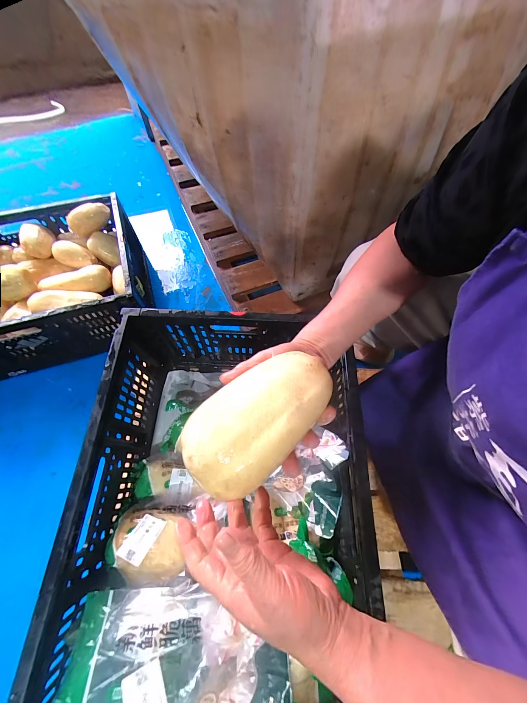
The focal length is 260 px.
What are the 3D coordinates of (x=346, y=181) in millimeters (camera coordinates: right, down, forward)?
(155, -315, 488)

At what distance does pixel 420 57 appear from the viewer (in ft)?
1.25

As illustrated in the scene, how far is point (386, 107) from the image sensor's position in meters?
0.41

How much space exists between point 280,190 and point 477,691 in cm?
64.5

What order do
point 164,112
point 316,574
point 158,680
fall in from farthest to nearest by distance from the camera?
1. point 164,112
2. point 158,680
3. point 316,574

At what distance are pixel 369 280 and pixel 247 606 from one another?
0.35 metres

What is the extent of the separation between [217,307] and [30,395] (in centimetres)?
59.7

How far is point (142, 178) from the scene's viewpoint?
129.5 centimetres

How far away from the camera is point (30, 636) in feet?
0.93

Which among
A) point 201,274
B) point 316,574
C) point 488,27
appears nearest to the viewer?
point 316,574

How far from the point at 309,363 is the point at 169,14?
22.54 inches

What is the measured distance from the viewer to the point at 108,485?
0.42 metres

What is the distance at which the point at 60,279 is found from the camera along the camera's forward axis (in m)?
0.74

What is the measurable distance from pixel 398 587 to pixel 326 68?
33.36 inches

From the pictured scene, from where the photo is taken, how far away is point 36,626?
0.942 ft

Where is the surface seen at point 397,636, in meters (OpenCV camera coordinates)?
(0.106, 0.226, 0.208)

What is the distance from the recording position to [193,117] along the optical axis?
506 millimetres

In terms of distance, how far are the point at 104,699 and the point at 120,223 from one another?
3.017ft

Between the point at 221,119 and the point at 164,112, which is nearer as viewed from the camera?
the point at 221,119

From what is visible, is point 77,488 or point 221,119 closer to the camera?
point 77,488

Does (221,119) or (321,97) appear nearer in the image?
(321,97)

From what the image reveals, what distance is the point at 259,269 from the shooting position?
834 mm

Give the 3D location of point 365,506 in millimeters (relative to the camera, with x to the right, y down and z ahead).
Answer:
(135, 204, 347)
